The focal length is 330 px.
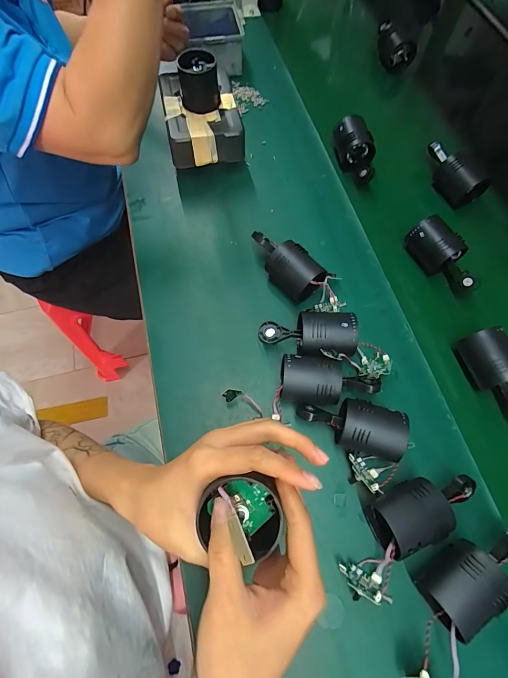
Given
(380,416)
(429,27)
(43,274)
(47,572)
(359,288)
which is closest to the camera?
(47,572)

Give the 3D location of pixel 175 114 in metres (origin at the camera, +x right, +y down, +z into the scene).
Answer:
(-0.120, -0.341, 0.503)

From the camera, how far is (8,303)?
4.340 feet

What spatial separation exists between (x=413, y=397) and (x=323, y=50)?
2546mm

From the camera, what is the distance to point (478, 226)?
0.578 meters

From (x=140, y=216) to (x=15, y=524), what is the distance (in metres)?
0.437

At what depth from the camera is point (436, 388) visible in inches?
16.64

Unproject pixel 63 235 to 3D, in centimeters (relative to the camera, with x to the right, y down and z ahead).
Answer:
(-35.6, -19.3, 62.0)

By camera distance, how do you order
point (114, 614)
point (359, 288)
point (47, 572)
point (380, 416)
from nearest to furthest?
1. point (47, 572)
2. point (114, 614)
3. point (380, 416)
4. point (359, 288)

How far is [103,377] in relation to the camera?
1.191 meters

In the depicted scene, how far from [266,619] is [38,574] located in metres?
0.143

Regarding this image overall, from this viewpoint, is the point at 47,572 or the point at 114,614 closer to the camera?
the point at 47,572

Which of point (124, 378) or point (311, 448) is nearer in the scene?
point (311, 448)

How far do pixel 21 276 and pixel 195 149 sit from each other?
0.413 metres

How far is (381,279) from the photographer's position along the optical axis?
491 mm

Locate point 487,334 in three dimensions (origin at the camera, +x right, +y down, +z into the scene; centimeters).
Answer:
(28.4, -0.6, 40.2)

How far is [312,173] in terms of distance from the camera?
0.561 m

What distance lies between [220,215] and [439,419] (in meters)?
0.423

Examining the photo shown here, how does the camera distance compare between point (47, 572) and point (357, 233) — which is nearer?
point (47, 572)

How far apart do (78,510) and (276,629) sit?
16.8 cm

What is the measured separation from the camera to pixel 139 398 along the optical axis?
3.915 feet

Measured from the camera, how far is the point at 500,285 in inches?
23.70

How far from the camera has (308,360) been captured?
14.90 inches
